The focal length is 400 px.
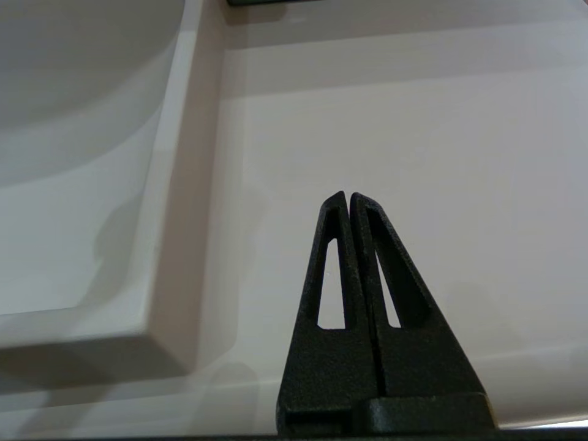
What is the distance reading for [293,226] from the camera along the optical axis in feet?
0.862

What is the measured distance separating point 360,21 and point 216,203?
0.819 ft

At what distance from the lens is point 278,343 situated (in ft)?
0.717

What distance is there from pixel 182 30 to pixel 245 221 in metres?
0.151

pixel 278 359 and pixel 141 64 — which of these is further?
pixel 141 64

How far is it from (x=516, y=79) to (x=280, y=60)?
0.209 metres

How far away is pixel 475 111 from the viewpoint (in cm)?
30.4

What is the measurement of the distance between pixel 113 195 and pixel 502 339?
30.2 cm

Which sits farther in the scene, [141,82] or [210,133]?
[141,82]

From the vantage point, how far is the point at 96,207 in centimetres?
33.0

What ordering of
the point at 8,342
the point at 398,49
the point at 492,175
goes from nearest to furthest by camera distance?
the point at 8,342 < the point at 492,175 < the point at 398,49

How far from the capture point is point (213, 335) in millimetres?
227

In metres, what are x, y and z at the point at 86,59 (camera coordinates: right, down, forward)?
(-0.204, -0.159, 0.404)

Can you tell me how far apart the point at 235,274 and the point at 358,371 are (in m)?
0.183

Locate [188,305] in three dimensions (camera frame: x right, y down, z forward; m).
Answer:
(-0.057, 0.047, 0.221)

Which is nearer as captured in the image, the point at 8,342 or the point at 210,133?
the point at 8,342

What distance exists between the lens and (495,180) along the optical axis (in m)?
0.264

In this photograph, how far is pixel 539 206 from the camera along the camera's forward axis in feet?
0.816

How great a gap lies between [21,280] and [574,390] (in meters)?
0.359

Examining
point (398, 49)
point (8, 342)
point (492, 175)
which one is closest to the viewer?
point (8, 342)

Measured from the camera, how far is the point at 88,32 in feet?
1.281

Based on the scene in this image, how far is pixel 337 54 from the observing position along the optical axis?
0.368m

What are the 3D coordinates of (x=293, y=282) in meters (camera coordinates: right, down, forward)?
(0.000, 0.037, 0.238)
